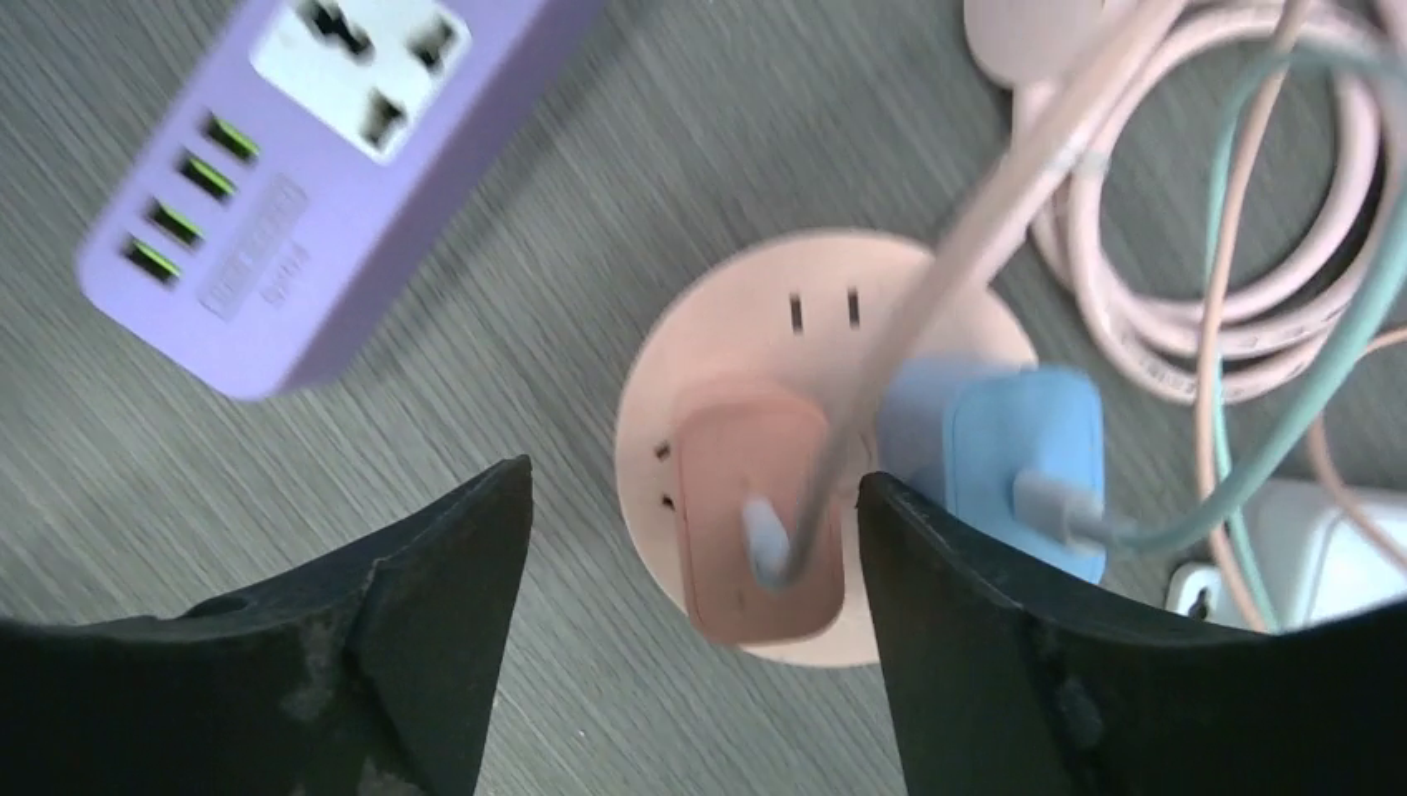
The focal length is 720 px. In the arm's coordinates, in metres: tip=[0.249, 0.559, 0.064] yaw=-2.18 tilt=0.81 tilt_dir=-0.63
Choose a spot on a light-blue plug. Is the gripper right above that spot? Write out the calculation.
Light-blue plug: at (1012, 456)
Where the gripper would land: (692, 481)
Error right in the picture: about 0.052 m
Error up in the picture: about 0.011 m
Picture right, in the arm's axes = (cos(yaw), sin(yaw)) = (cos(-2.18), sin(-2.18)) = (-0.572, -0.820)
Picture up, in the arm's axes = (-sin(yaw), cos(yaw)) = (0.820, -0.572)
Move = error right * picture right + error up * picture up = 0.052 * (-0.572, -0.820) + 0.011 * (0.820, -0.572) = (-0.021, -0.049) m
Goal = tip + move = (0.249, 0.559) + (-0.021, -0.049) = (0.228, 0.510) m
Length of the move = sqrt((-0.021)^2 + (-0.049)^2) = 0.053 m
Lined up (within 0.02 m)? 0.053 >= 0.02, so no
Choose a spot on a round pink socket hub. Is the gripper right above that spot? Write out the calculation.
Round pink socket hub: at (729, 324)
Where the gripper would land: (692, 481)
Error right in the picture: about 0.009 m
Error up in the picture: about 0.033 m
Picture right, in the arm's axes = (cos(yaw), sin(yaw)) = (cos(-2.18), sin(-2.18)) = (-0.572, -0.820)
Picture up, in the arm's axes = (-sin(yaw), cos(yaw)) = (0.820, -0.572)
Move = error right * picture right + error up * picture up = 0.009 * (-0.572, -0.820) + 0.033 * (0.820, -0.572) = (0.022, -0.026) m
Goal = tip + move = (0.249, 0.559) + (0.022, -0.026) = (0.271, 0.533) m
Length of the move = sqrt(0.022^2 + (-0.026)^2) = 0.034 m
Lined up (within 0.02 m)? 0.034 >= 0.02, so no
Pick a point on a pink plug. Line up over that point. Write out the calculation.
Pink plug: at (755, 529)
Where the gripper would land: (692, 481)
Error right in the picture: about 0.012 m
Error up in the picture: about -0.007 m
Picture right, in the arm's axes = (cos(yaw), sin(yaw)) = (cos(-2.18), sin(-2.18)) = (-0.572, -0.820)
Picture up, in the arm's axes = (-sin(yaw), cos(yaw)) = (0.820, -0.572)
Move = error right * picture right + error up * picture up = 0.012 * (-0.572, -0.820) + (-0.007) * (0.820, -0.572) = (-0.013, -0.006) m
Goal = tip + move = (0.249, 0.559) + (-0.013, -0.006) = (0.236, 0.553) m
Length of the move = sqrt((-0.013)^2 + (-0.006)^2) = 0.014 m
Lined up already (within 0.02 m)? 0.014 < 0.02, so yes
